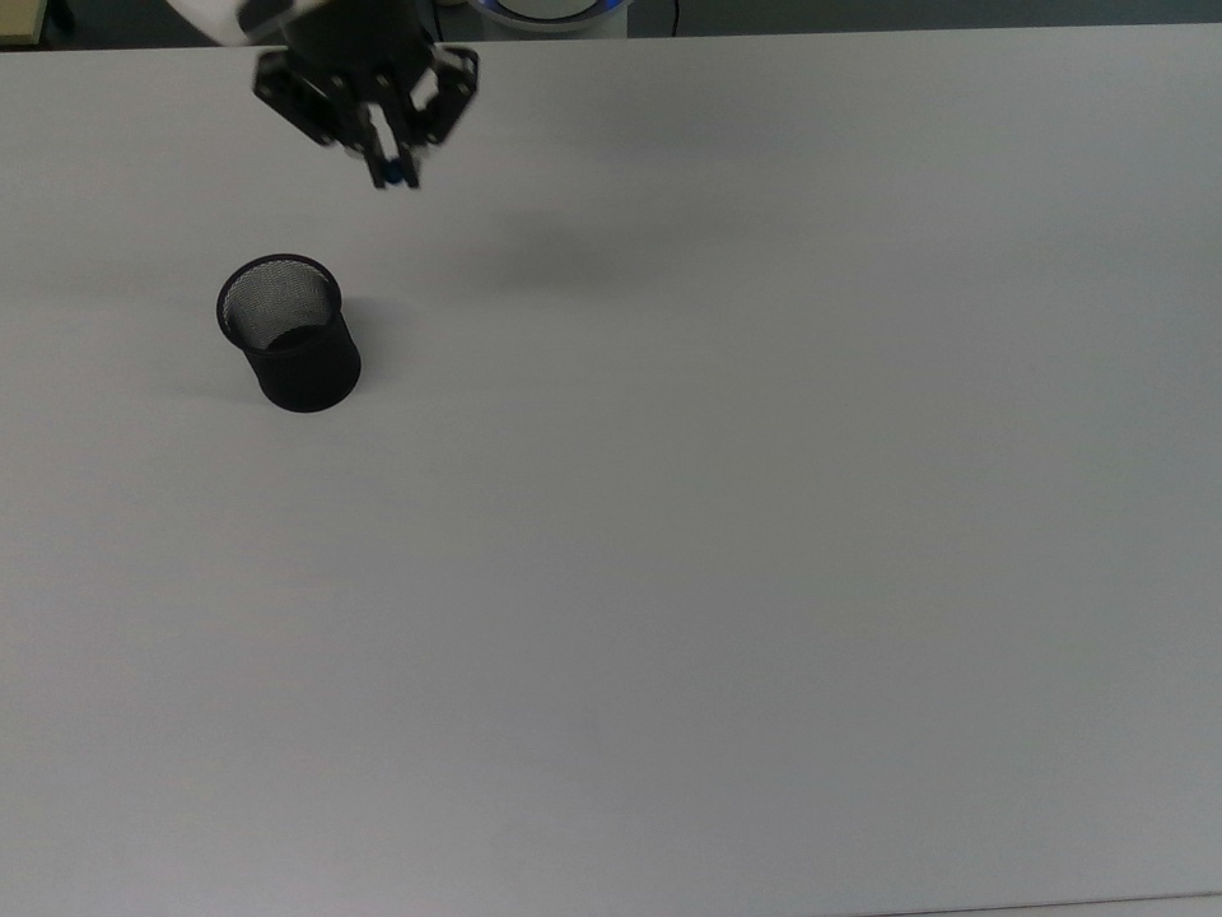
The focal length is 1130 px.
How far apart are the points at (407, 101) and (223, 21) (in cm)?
16.7
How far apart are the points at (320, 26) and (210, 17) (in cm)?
6.9
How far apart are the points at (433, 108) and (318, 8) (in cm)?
12.9
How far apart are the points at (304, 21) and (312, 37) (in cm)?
1.0
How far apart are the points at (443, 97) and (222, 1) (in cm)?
16.6
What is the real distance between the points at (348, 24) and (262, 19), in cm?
5.5
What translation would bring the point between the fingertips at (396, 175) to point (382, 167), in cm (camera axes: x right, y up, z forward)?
-0.8, 0.4, -0.5
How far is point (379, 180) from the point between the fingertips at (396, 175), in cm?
1.6
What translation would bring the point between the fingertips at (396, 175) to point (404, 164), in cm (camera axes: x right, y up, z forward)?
1.0, 0.0, -2.5
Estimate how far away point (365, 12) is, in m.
0.582
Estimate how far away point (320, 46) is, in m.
0.598
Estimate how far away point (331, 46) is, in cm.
59.7
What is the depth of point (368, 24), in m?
0.590
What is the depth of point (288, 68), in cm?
65.4
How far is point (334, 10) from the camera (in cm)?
57.7
